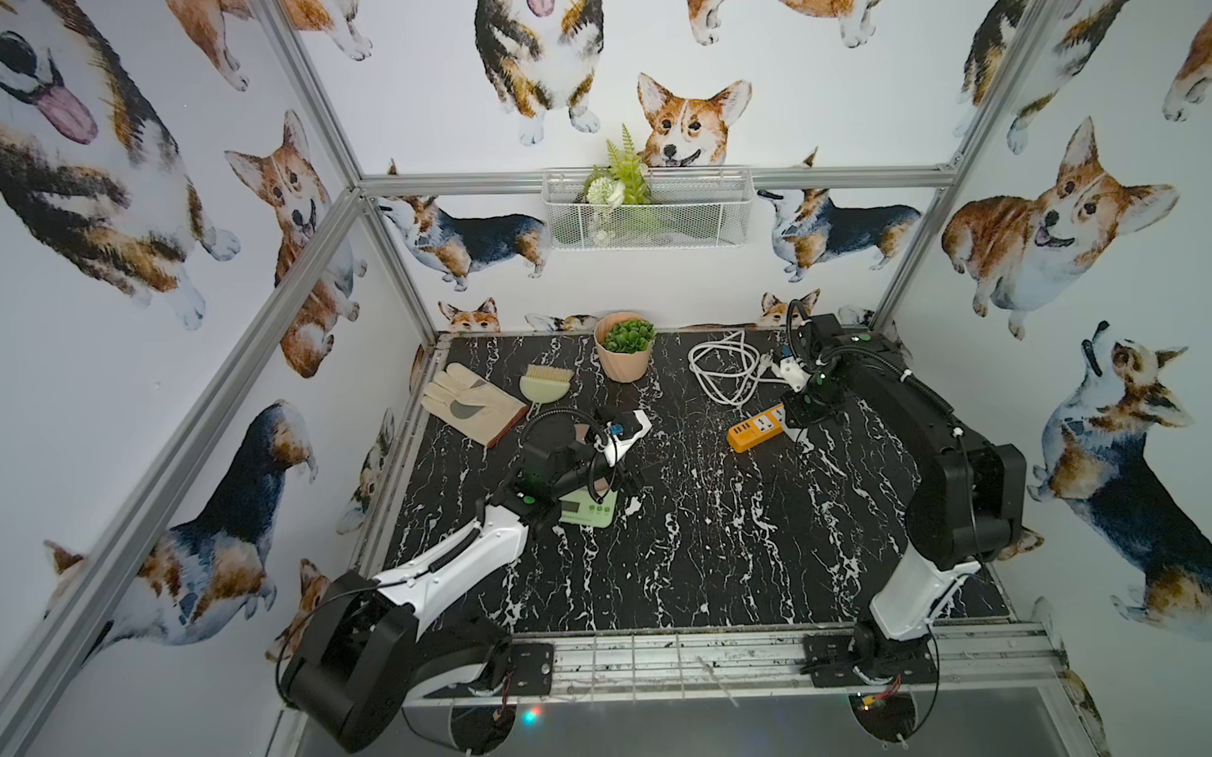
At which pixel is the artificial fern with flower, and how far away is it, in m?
(620, 181), 0.834 m
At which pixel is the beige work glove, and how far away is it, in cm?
(483, 412), 107.9 cm
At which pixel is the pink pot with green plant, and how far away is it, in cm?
(623, 339), 104.4 cm
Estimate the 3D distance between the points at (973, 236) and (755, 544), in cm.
74.3
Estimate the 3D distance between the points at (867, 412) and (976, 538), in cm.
61.2
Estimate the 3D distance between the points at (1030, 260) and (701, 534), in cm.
75.0
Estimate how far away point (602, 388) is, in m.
1.131
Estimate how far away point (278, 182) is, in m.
0.747
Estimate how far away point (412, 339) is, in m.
1.222
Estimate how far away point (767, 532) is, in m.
0.901
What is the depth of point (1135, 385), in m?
0.644
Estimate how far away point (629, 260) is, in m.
1.117
